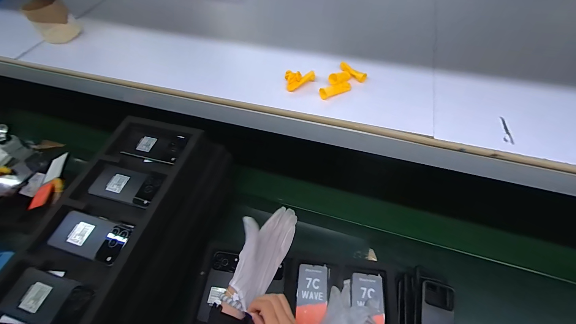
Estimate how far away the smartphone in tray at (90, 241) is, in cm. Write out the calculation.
Endpoints: (58, 225), (124, 245)
Actual size ≈ 13.2 cm
Size in pixels = sqrt((124 - 58)^2 + (245 - 225)^2) = 69 px
Focal length ≈ 250 px
Distance = focal length * actual size / size in pixels = 250 * 13.2 / 69 = 47.8 cm
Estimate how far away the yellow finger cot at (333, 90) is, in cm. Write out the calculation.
Endpoints: (319, 95), (351, 85)
Actual size ≈ 5.9 cm
Size in pixels = sqrt((351 - 319)^2 + (95 - 85)^2) = 34 px
Distance = focal length * actual size / size in pixels = 250 * 5.9 / 34 = 43.4 cm
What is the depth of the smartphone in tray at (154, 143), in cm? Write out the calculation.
Endpoints: (126, 135), (185, 147)
Actual size ≈ 14.5 cm
Size in pixels = sqrt((185 - 126)^2 + (147 - 135)^2) = 60 px
Distance = focal length * actual size / size in pixels = 250 * 14.5 / 60 = 60.4 cm
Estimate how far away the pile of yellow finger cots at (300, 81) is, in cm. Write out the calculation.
Endpoints: (285, 77), (315, 77)
Actual size ≈ 5.6 cm
Size in pixels = 315 - 285 = 30 px
Distance = focal length * actual size / size in pixels = 250 * 5.6 / 30 = 46.7 cm
